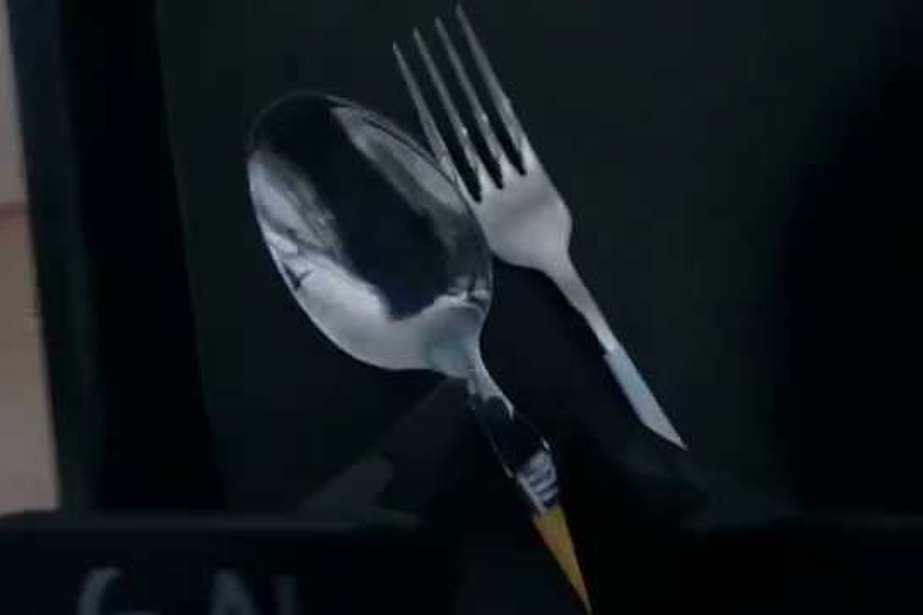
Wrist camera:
L/R offset from the fingertips to the spoon at (368, 231): 3 cm to the left
claw alignment to the fork at (496, 163): 0 cm to the left, 4 cm up
the fork at (496, 163) distance to camera: 12 cm
vertical fingertip jog to the spoon at (368, 231) in wrist frame: 3 cm up
